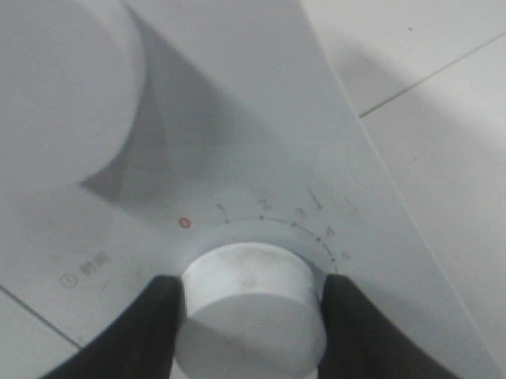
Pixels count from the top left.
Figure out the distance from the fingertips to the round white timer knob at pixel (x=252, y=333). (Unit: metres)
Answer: 0.015 m.
